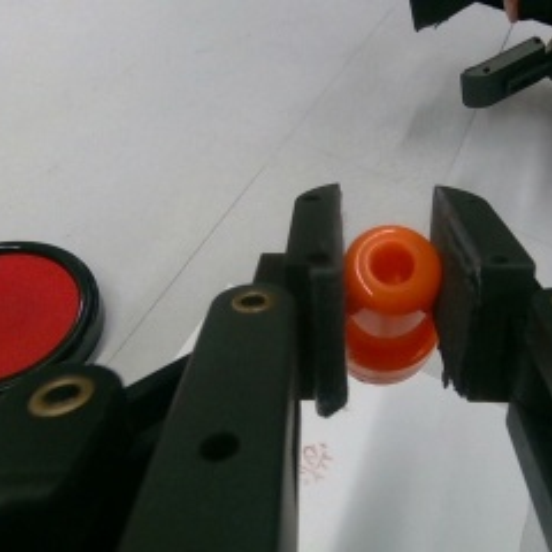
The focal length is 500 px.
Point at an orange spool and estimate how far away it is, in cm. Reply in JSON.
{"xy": [389, 258], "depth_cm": 10.4}
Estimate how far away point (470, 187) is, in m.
0.285
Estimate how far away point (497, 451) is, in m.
0.196
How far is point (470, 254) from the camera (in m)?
0.087
